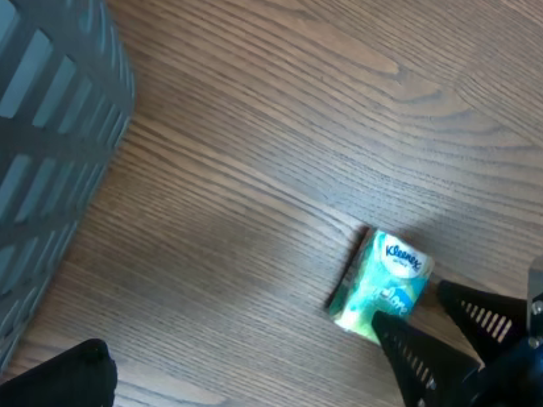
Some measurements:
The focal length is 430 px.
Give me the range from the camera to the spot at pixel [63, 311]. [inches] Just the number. 12.4
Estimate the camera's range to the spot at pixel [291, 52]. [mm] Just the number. 320
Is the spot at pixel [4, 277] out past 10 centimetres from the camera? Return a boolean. True
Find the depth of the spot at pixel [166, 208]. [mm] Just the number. 317
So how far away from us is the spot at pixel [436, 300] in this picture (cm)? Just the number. 32.8
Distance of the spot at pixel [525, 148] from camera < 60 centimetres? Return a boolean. True
